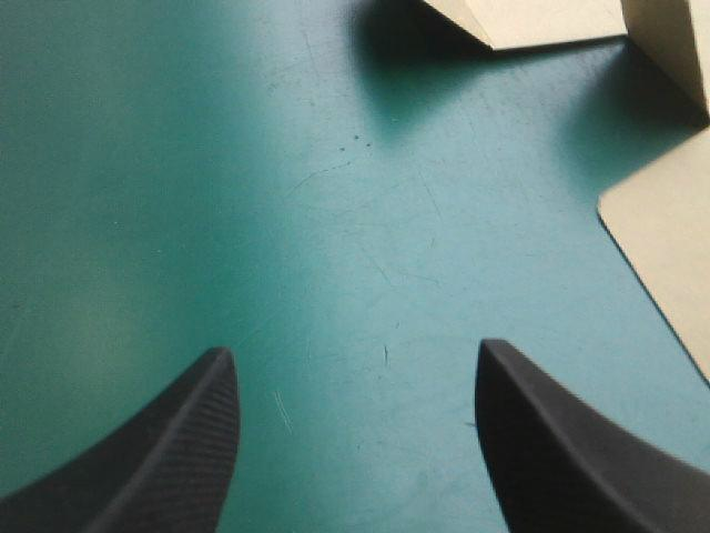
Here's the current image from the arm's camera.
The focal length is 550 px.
- Can you tell how far the spot at (381, 32) is from the camera?
A: 99 mm B: 833 mm C: 202 mm D: 410 mm
- D: 410 mm
- What's the camera depth reading for the spot at (666, 380)?
A: 60 mm B: 123 mm C: 249 mm D: 505 mm
- C: 249 mm
- Need to know how much deeper the spot at (452, 60) is than the spot at (507, 158).
A: 27 mm B: 57 mm C: 118 mm D: 13 mm
- B: 57 mm
- The spot at (210, 208) vs the spot at (130, 58): is the first one nearer the camera?
A: No B: Yes
- B: Yes
- what is distance of the spot at (586, 83) to the camera
A: 707 mm B: 369 mm
- B: 369 mm
- How distant is the spot at (130, 58) from the spot at (666, 380)?
A: 389 mm B: 183 mm
- A: 389 mm
- Length of the straight line joining the spot at (381, 32) and the spot at (452, 60)?
A: 60 mm B: 39 mm C: 26 mm
- A: 60 mm
